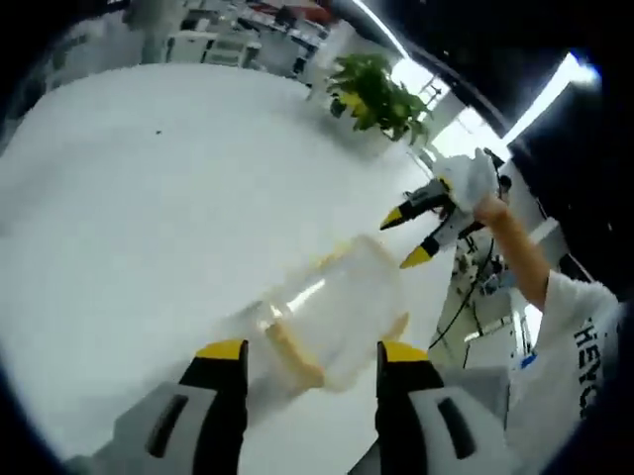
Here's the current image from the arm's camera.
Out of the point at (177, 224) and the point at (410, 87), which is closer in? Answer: The point at (177, 224).
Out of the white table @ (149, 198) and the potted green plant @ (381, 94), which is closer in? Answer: The white table.
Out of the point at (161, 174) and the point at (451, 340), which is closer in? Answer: The point at (161, 174).
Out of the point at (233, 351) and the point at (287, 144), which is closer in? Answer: The point at (233, 351).
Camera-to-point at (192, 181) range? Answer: 25.0 cm.
